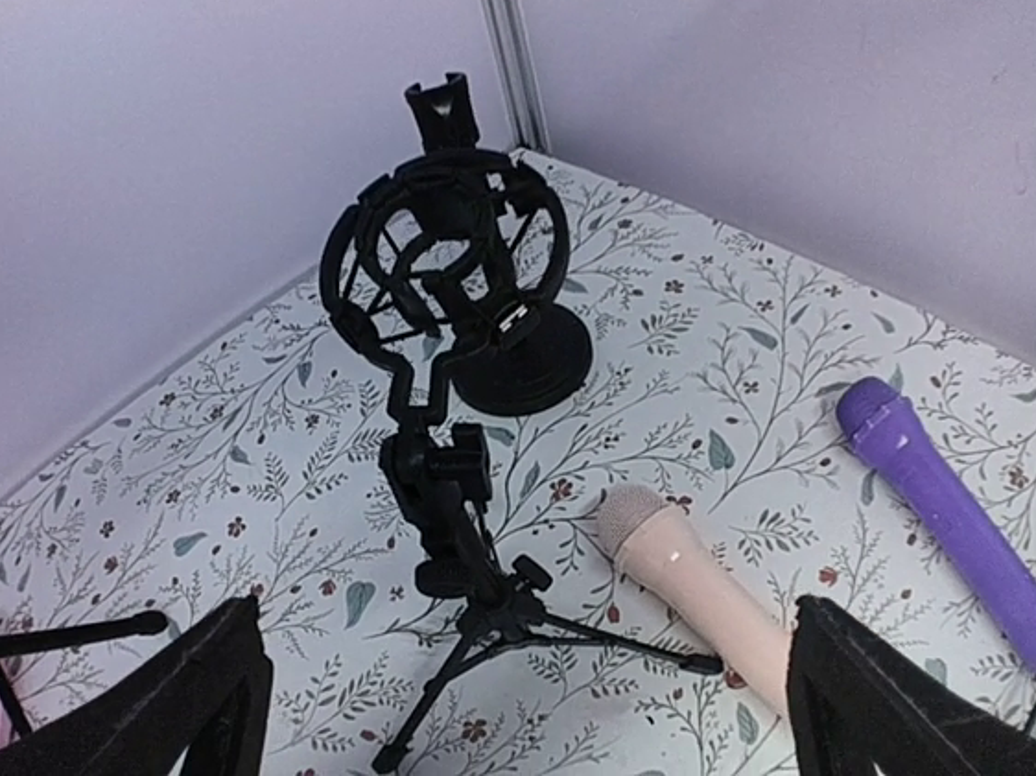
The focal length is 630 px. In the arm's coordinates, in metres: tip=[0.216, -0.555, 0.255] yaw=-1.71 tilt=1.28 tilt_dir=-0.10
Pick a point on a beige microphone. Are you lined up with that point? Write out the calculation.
Beige microphone: pixel (647, 535)
Going straight down, the gripper lands: below the image
Offset right in the image ≈ 0.034 m
Offset up in the image ≈ 0.126 m
Image right, in the arm's axes = (cos(yaw), sin(yaw)) = (cos(-1.71), sin(-1.71)) = (-0.139, -0.990)
Image up, in the arm's axes = (-sin(yaw), cos(yaw)) = (0.990, -0.139)
Move = offset right * image right + offset up * image up = 0.034 * (-0.139, -0.990) + 0.126 * (0.990, -0.139) = (0.120, -0.051) m
New position = tip + move = (0.216, -0.555) + (0.120, -0.051) = (0.336, -0.606) m
Distance to move = sqrt(0.120^2 + (-0.051)^2) = 0.130 m
Lined up (within 0.02 m)? 0.130 >= 0.02, so no
